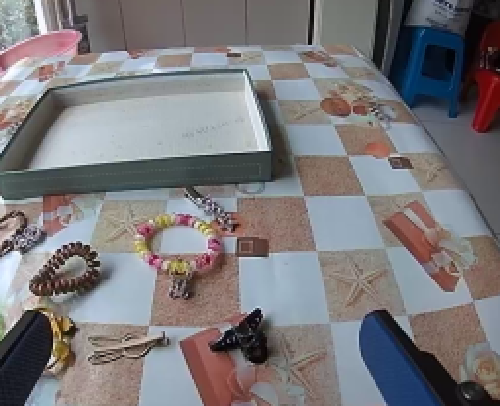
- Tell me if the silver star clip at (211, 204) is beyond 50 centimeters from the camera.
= nope
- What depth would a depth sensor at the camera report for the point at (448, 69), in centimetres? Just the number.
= 158.9
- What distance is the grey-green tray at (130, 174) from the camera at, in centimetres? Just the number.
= 32.7
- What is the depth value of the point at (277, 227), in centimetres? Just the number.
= 31.3
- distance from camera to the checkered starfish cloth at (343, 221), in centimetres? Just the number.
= 32.0
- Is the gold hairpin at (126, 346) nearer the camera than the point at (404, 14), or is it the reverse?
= gold hairpin at (126, 346)
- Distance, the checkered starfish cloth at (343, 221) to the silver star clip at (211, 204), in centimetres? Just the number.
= 12.0
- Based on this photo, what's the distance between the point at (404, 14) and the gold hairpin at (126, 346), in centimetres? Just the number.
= 174.9
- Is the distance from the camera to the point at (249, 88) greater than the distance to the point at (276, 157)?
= yep
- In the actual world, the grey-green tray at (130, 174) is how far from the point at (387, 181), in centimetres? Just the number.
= 25.7
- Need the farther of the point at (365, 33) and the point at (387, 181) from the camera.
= point at (365, 33)
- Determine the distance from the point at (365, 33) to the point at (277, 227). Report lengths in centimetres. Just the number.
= 144.9
